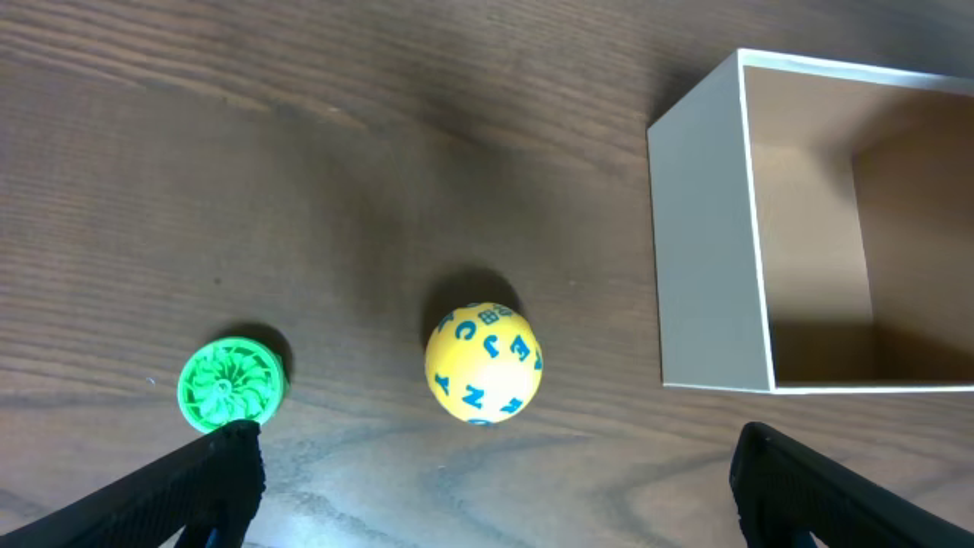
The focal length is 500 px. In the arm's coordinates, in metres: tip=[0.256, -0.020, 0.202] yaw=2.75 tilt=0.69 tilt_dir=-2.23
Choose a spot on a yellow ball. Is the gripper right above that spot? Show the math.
Yellow ball: at (481, 347)
Going straight down, the gripper lands at: (411, 400)
Error right in the picture ≈ 0.029 m
Error up in the picture ≈ 0.028 m
Picture right, in the arm's axes = (cos(yaw), sin(yaw)) = (cos(2.75), sin(2.75)) = (-0.924, 0.382)
Picture up, in the arm's axes = (-sin(yaw), cos(yaw)) = (-0.382, -0.924)
Move = error right × picture right + error up × picture up = 0.029 × (-0.924, 0.382) + 0.028 × (-0.382, -0.924) = (-0.037, -0.015) m
Goal = tip + move = (0.256, -0.020) + (-0.037, -0.015) = (0.219, -0.035) m
Length of the move = √((-0.037)² + (-0.015)²) = 0.040 m
Lined up (within 0.02 m)? 0.040 ≥ 0.02, so no
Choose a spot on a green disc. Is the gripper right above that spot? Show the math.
Green disc: at (232, 388)
Going straight down, the gripper lands at: (411, 400)
Error right in the picture ≈ -0.095 m
Error up in the picture ≈ 0.007 m
Picture right, in the arm's axes = (cos(yaw), sin(yaw)) = (cos(2.75), sin(2.75)) = (-0.924, 0.382)
Picture up, in the arm's axes = (-sin(yaw), cos(yaw)) = (-0.382, -0.924)
Move = error right × picture right + error up × picture up = -0.095 × (-0.924, 0.382) + 0.007 × (-0.382, -0.924) = (0.085, -0.043) m
Goal = tip + move = (0.256, -0.020) + (0.085, -0.043) = (0.341, -0.063) m
Length of the move = √(0.085² + (-0.043)²) = 0.095 m
Lined up (within 0.02 m)? 0.095 ≥ 0.02, so no
